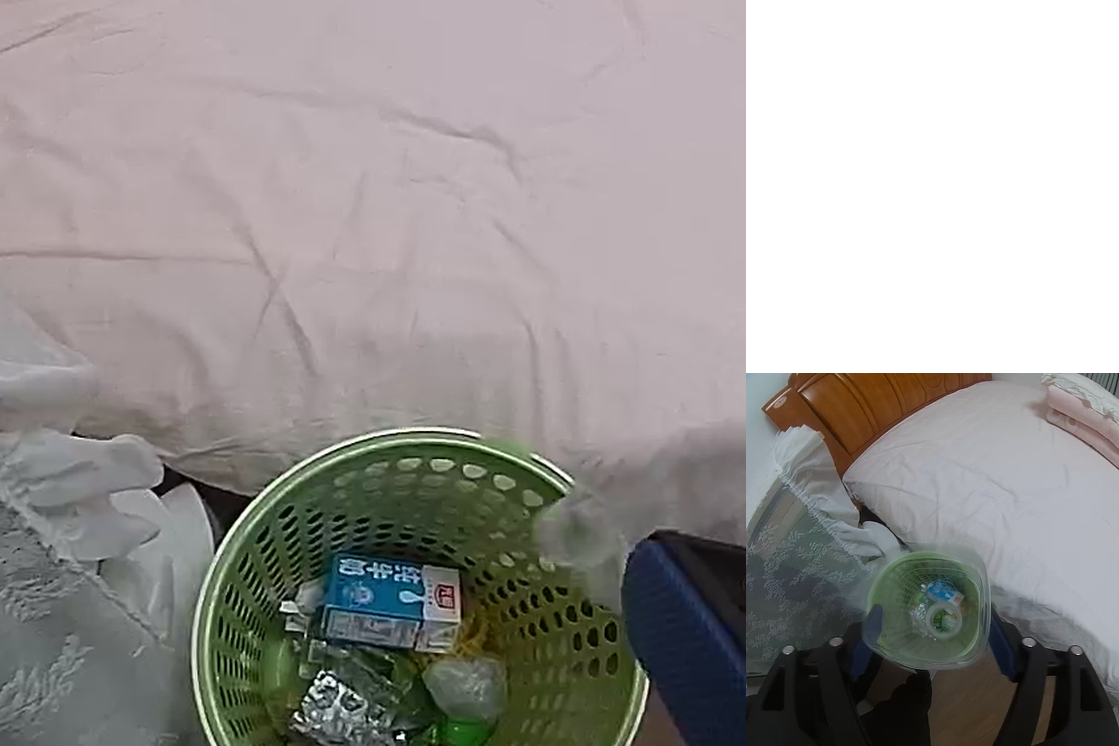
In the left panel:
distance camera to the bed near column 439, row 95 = 653 mm.
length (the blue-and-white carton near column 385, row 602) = 110 mm.
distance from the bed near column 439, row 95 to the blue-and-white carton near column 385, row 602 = 408 mm.
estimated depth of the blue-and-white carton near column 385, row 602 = 603 mm.
